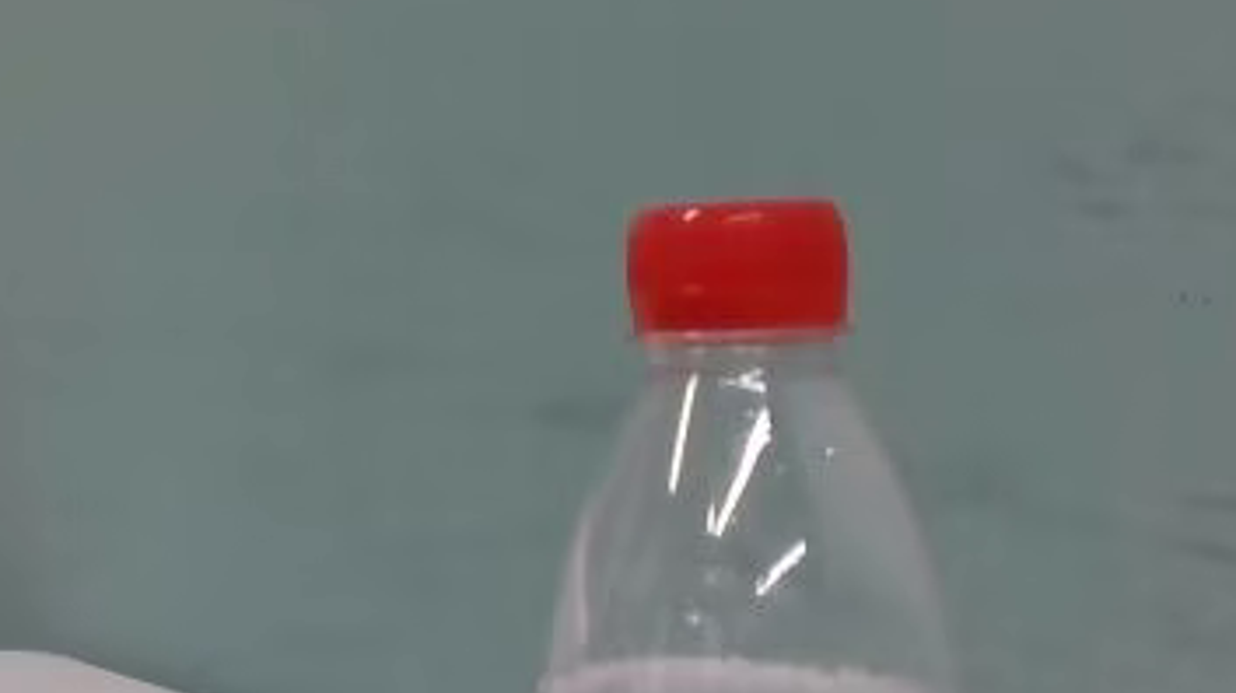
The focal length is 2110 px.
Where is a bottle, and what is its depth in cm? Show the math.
Position in the image: (751, 603)
Edge pixels: (555, 626), (930, 579)
Size in pixels = √((930 − 555)² + (626 − 579)²) = 378 px
Actual size ≈ 5.4 cm
Depth = focal length × actual size ÷ size in pixels = 2110 × 5.4 ÷ 378 = 30.1 cm
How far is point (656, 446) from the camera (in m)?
0.302
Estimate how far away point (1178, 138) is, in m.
0.552
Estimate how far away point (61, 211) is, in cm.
98.4
